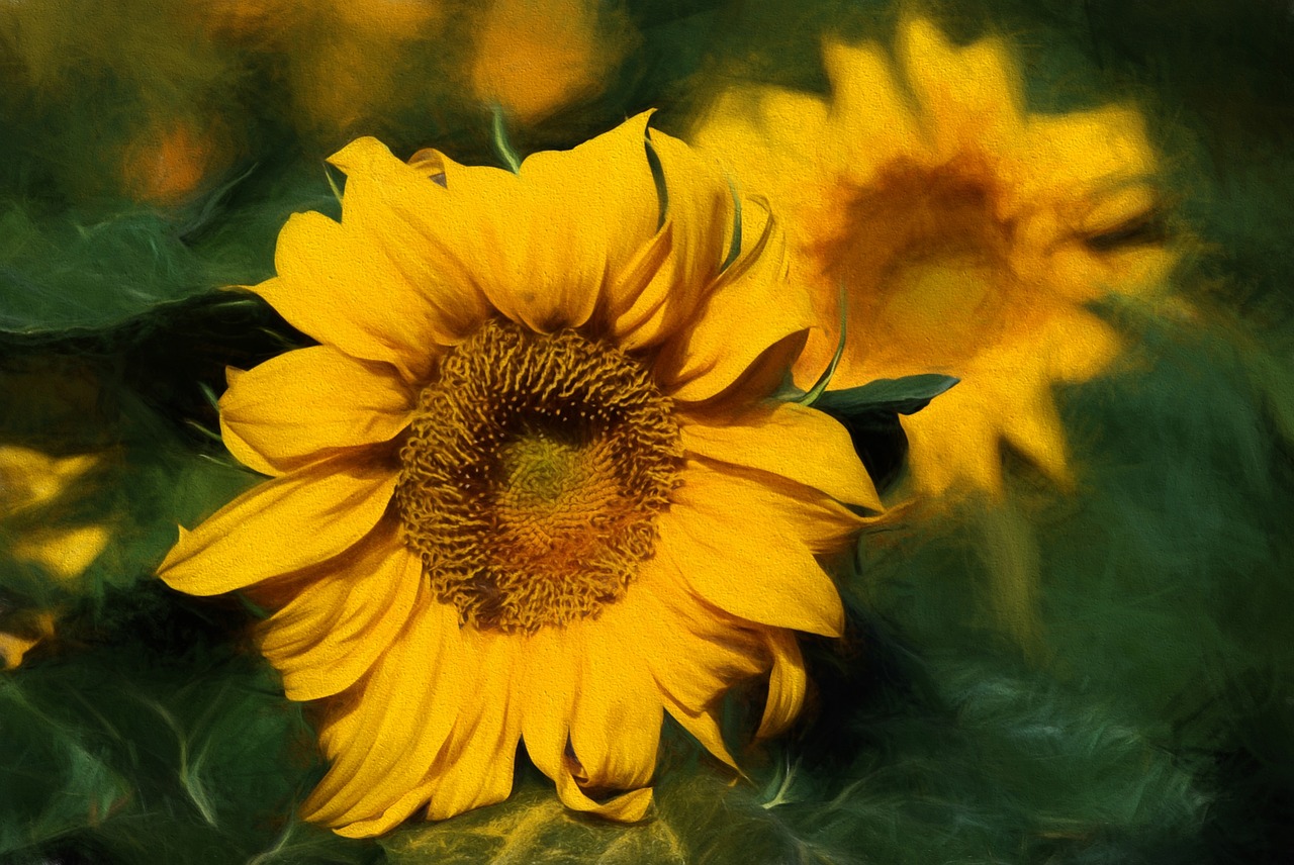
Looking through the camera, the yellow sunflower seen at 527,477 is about 53 centimeters away.
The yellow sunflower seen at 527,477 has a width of 18 centimeters.
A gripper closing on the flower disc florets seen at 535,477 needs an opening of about 8 centimeters.
